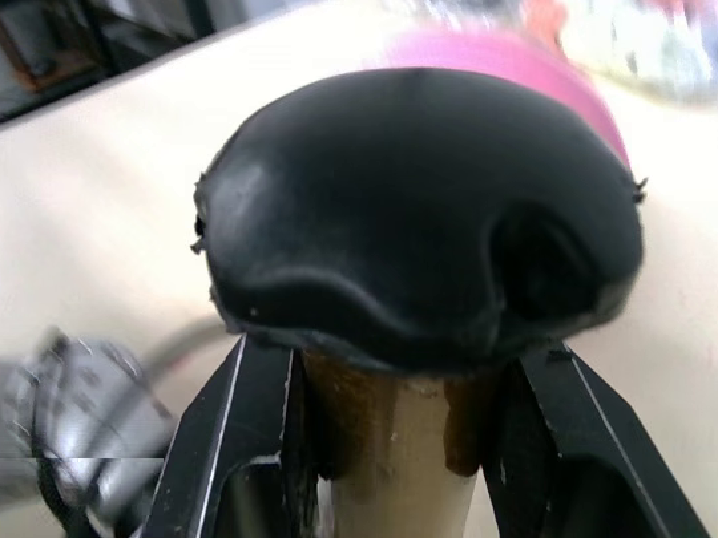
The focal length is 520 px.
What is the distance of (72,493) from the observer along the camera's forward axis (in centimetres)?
19.6

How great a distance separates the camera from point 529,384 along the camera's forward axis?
0.07 metres

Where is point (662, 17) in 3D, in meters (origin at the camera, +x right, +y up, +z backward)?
(0.276, 0.229, -0.475)

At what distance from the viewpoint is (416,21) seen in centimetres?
70.7

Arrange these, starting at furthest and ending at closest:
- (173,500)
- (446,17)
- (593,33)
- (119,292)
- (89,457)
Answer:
(446,17) > (593,33) > (119,292) > (89,457) > (173,500)

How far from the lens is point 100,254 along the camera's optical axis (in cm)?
43.3

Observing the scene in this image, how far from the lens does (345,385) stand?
2.46 inches

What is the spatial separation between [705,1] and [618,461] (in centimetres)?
58.3

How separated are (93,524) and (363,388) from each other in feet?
0.60

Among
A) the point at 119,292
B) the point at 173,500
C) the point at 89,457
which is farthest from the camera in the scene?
the point at 119,292

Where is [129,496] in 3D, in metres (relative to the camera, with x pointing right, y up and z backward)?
(-0.088, -0.088, -0.192)

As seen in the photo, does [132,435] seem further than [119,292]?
No

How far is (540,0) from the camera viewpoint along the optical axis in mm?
575

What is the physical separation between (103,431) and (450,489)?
178mm

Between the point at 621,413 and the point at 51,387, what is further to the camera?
the point at 51,387

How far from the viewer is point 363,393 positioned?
6.2cm

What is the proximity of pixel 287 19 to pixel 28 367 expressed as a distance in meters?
0.73

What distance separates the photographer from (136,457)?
0.663 feet

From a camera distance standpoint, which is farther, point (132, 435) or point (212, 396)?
point (132, 435)

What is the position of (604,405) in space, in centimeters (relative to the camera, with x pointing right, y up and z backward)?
(3.0, -1.7, -6.5)

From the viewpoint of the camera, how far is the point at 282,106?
0.06 meters

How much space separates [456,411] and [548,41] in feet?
2.01

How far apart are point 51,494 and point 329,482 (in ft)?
0.58
